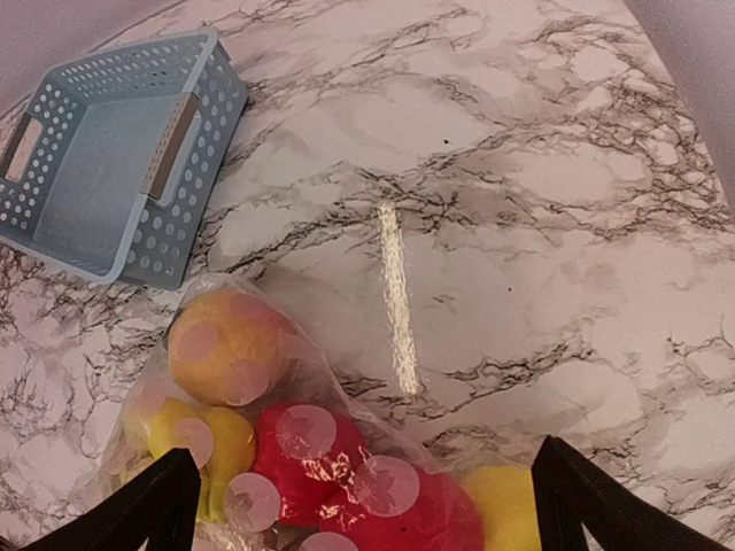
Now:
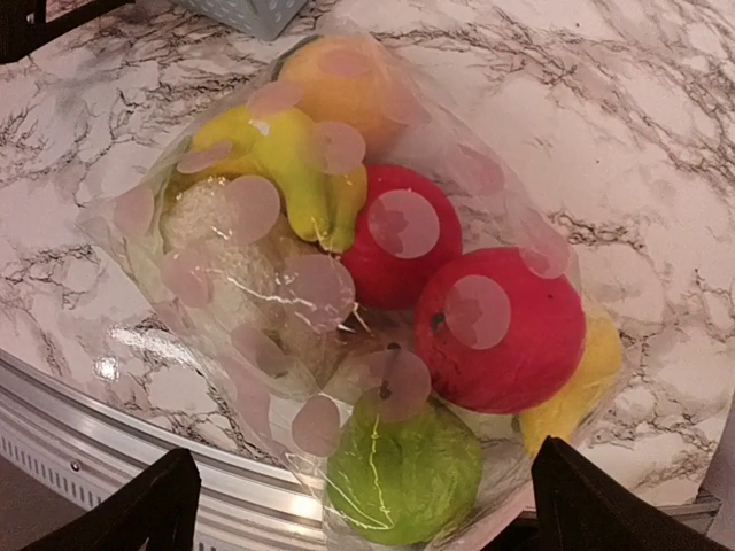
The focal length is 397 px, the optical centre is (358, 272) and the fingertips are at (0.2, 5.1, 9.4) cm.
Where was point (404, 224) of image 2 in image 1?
[250, 504]
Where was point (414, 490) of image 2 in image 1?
out of view
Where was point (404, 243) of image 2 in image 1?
[253, 520]
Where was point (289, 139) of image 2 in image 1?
[163, 441]
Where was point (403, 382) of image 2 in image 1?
out of view
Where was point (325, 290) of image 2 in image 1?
out of view
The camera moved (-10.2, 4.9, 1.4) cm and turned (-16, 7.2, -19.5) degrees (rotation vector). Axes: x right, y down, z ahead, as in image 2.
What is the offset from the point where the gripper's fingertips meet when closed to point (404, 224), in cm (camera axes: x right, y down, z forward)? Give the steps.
In image 1: (250, 504)
Lens distortion: too large to triangulate
Depth ≈ 14.1 cm
Right of the camera = (x - centre x) · depth / focal length = (404 - 358) · 14.1 / 397 = 1.6 cm
Down from the camera = (y - centre y) · depth / focal length = (224 - 272) · 14.1 / 397 = -1.7 cm
From the fingertips = (right, down, depth) - fingertips = (1.6, -1.7, 14.1) - (0.2, 5.1, 9.4) = (1.4, -6.8, 4.7) cm
Would closing now pinch that exact spot? no
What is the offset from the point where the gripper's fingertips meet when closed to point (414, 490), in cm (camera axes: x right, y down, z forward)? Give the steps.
In image 1: out of view, so can't triangulate
Depth ≈ 13.5 cm
Right of the camera ≈ 2.1 cm
Down from the camera ≈ 8.3 cm
From the fingertips = (right, down, depth) - fingertips = (2.1, 8.3, 13.5) - (0.2, 5.1, 9.4) = (1.9, 3.2, 4.1) cm
Would closing now pinch that exact spot? no
